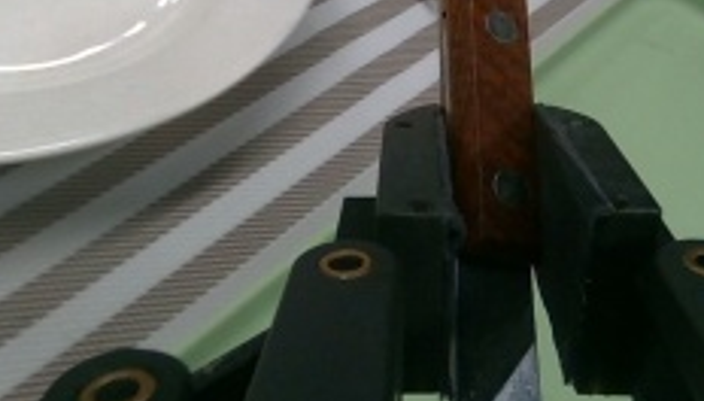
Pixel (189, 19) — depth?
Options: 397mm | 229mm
229mm
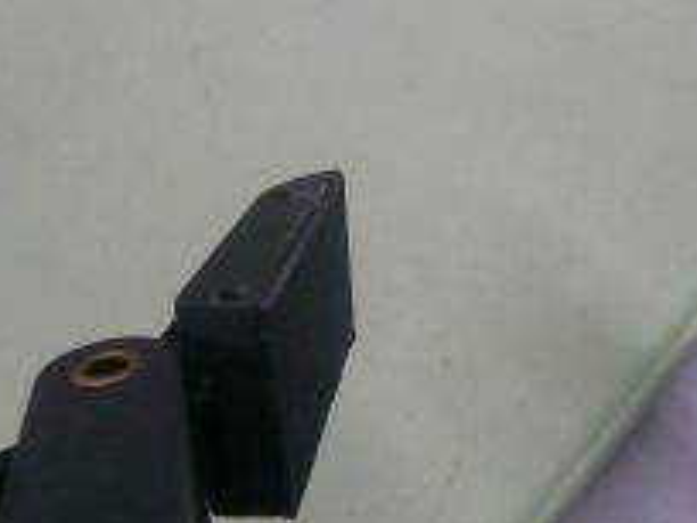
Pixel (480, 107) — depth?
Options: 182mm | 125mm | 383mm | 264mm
182mm
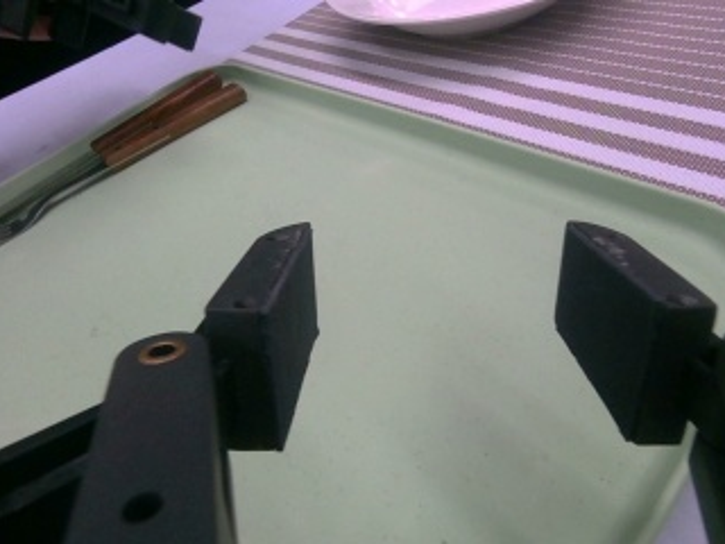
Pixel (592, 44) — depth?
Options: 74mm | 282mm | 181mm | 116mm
282mm
